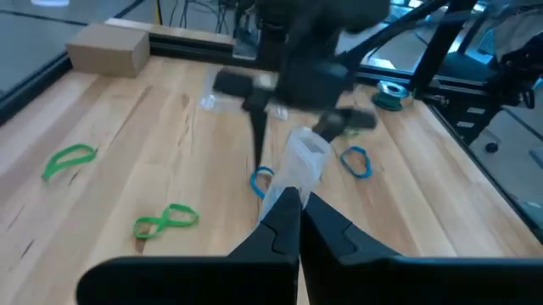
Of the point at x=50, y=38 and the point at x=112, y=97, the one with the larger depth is the point at x=50, y=38.
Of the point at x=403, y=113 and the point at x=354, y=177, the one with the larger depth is the point at x=403, y=113.
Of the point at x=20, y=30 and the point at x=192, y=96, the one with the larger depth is the point at x=20, y=30.
